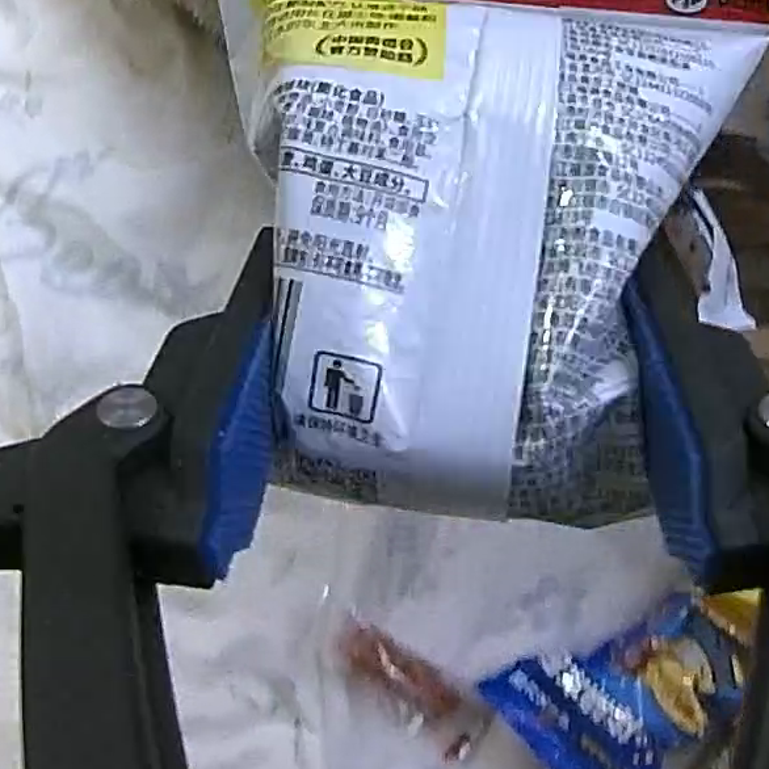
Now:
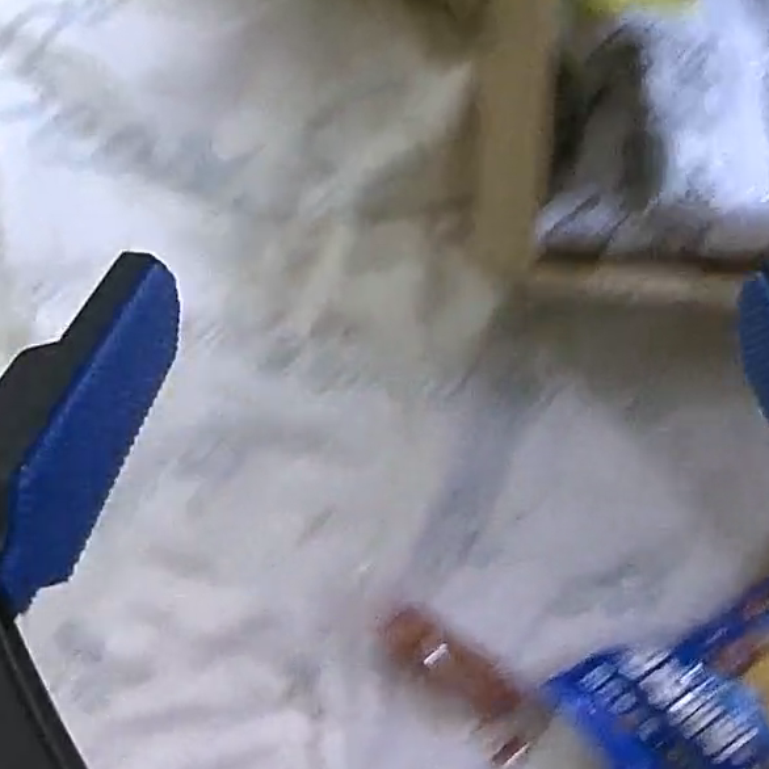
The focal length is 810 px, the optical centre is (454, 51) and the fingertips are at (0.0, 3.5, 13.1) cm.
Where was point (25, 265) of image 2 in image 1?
[43, 376]
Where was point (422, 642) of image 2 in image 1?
[377, 657]
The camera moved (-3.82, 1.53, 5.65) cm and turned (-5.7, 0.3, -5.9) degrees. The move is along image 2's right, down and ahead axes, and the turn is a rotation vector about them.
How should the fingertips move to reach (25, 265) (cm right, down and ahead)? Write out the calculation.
In image 1: (43, 376)
Lens distortion: too large to triangulate
Depth ≈ 22.2 cm
Right of the camera ≈ -13.5 cm
Down from the camera ≈ 6.7 cm
From the fingertips = (right, down, depth) - fingertips = (-13.5, 6.7, 22.2) - (0.0, 3.5, 13.1) = (-13.5, 3.2, 9.1) cm
Between the fingers? no
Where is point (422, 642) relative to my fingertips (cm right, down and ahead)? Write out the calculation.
In image 1: (377, 657)
Lens distortion: too large to triangulate
Depth ≈ 17.8 cm
Right of the camera ≈ -0.9 cm
Down from the camera ≈ 16.2 cm
From the fingertips = (right, down, depth) - fingertips = (-0.9, 16.2, 17.8) - (0.0, 3.5, 13.1) = (-0.9, 12.7, 4.7) cm
Between the fingers? no
